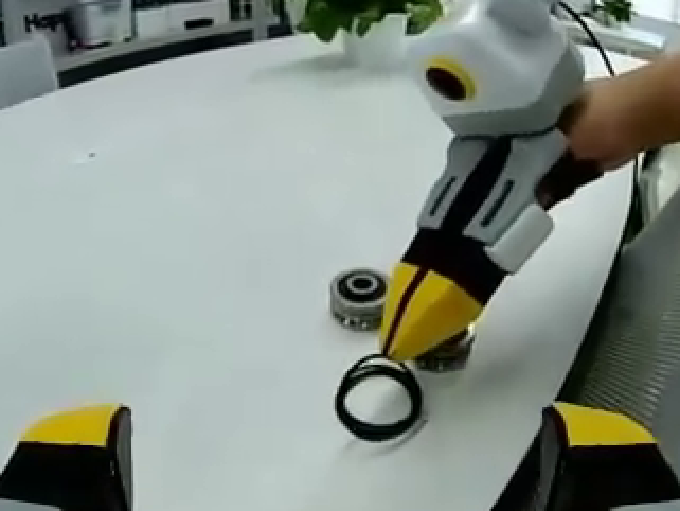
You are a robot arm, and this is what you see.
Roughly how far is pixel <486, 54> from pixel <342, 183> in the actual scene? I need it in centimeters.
Looks like 28.3cm.
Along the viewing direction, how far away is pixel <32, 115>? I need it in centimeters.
72.9cm or so.
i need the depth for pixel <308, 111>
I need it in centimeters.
Pixel <308, 111> sits about 65.1cm away.
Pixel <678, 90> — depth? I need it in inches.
I'd estimate 7.8in.
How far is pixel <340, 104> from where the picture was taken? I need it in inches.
Around 26.9in.
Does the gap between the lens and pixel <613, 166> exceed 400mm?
No
